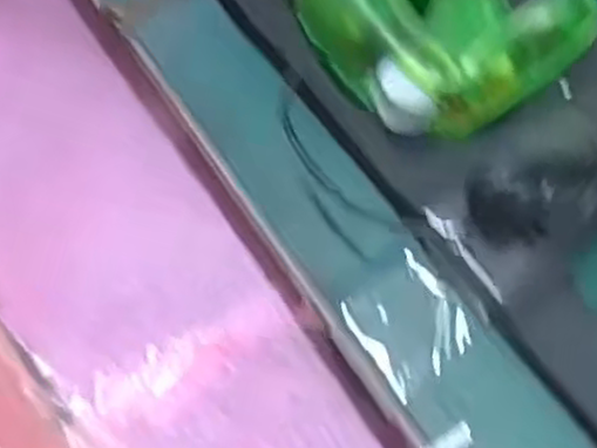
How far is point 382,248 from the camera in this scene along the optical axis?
1.262ft

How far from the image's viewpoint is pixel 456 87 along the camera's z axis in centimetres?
35.3

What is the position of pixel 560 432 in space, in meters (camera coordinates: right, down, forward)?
(0.106, 0.084, 0.346)

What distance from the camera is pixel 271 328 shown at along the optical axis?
472 mm

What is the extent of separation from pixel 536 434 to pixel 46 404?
0.829 ft

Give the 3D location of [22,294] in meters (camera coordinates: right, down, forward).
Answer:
(-0.147, 0.037, 0.503)

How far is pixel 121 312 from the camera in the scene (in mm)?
487

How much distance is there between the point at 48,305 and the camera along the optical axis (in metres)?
0.50

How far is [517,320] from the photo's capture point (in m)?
0.34

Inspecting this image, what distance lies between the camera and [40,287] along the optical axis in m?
0.50

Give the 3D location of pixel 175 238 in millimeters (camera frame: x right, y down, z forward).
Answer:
(-66, 7, 497)

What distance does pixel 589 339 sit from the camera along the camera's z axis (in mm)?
337

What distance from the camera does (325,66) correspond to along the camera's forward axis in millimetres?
381

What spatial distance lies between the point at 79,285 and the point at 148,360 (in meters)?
0.06

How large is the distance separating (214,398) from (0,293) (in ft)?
0.44

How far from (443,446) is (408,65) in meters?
0.15
